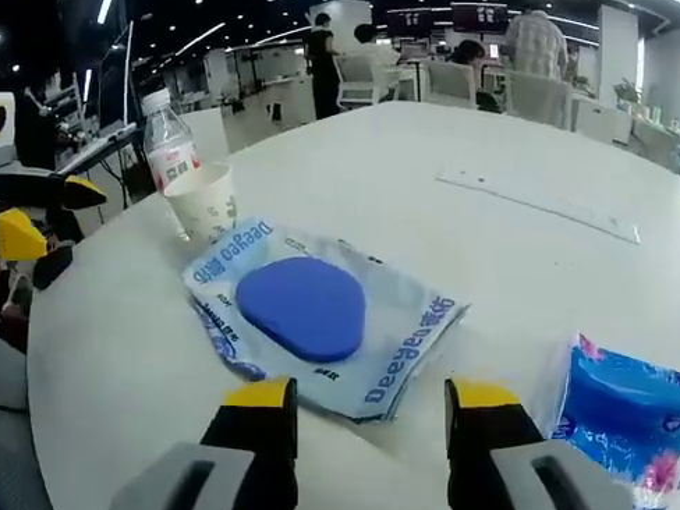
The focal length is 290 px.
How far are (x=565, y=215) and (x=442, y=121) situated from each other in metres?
0.469

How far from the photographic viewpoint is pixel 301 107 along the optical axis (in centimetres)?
392.6

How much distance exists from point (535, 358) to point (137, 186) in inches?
78.66

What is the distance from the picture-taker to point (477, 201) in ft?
1.046

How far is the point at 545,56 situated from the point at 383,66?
1582 millimetres

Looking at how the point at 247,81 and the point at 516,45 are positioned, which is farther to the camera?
the point at 247,81

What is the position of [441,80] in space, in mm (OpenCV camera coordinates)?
(805, -1466, 2034)

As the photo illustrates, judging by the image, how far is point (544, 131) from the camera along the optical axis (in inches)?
22.94

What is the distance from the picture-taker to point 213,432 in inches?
2.83

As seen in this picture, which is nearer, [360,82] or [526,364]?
[526,364]

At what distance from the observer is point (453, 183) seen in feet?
1.189

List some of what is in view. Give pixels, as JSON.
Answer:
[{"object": "blue pouch", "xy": [626, 417]}]

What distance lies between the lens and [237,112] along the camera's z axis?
436.4 centimetres

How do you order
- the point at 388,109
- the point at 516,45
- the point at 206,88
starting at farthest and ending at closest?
the point at 206,88
the point at 516,45
the point at 388,109

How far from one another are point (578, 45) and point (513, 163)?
4.835 metres

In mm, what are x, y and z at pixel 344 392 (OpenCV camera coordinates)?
(1, 76, 151)

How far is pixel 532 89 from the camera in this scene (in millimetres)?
1317

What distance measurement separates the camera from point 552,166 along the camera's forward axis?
0.396 m
